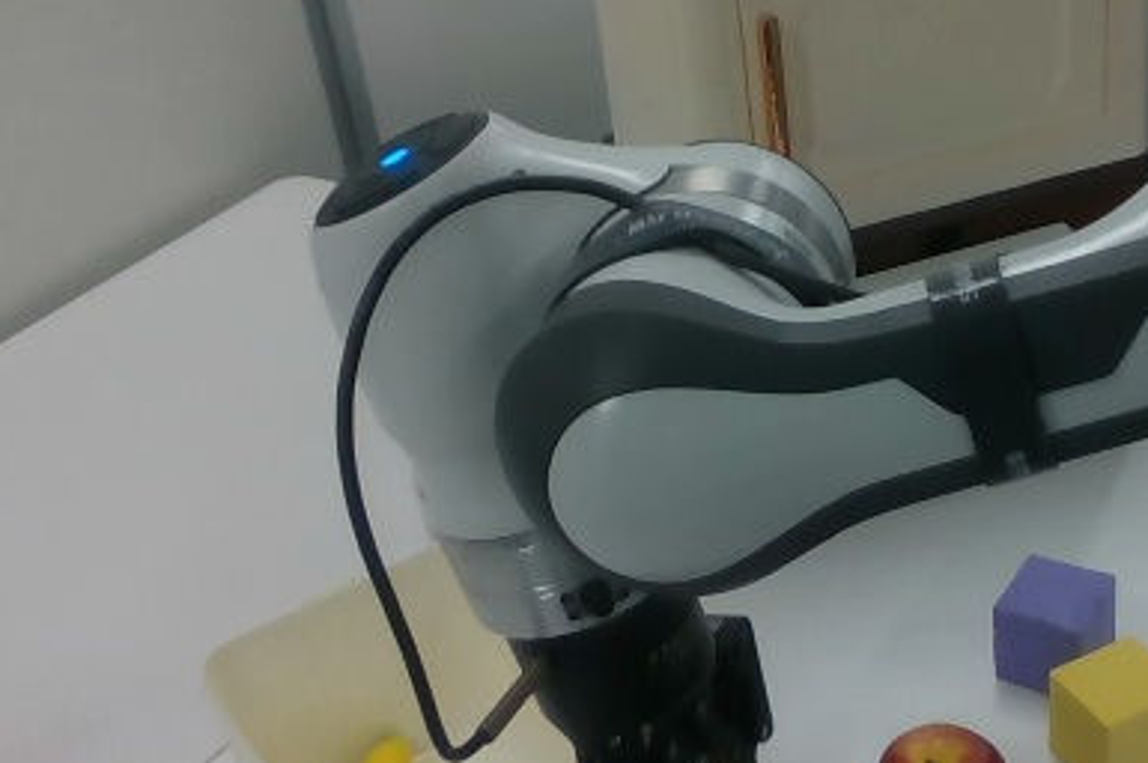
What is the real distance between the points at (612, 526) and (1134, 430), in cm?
15.2
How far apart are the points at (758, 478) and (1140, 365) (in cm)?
11.1
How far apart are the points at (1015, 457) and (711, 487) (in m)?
0.088
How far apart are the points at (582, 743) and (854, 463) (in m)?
0.231
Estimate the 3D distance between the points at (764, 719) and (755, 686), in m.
0.017
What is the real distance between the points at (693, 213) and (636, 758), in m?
0.242
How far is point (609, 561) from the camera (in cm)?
52.9
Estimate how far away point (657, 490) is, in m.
0.511
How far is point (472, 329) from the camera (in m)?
0.595
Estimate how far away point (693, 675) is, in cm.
69.4
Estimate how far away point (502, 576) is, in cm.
64.5
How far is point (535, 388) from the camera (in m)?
0.521
